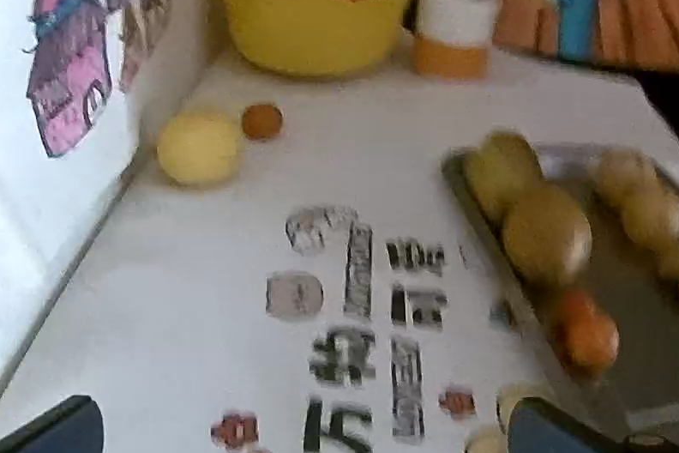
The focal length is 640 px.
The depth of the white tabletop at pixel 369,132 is 53.2 cm.
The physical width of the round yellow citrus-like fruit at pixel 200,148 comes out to 6.4 cm.
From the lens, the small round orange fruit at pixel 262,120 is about 50.5 cm away.
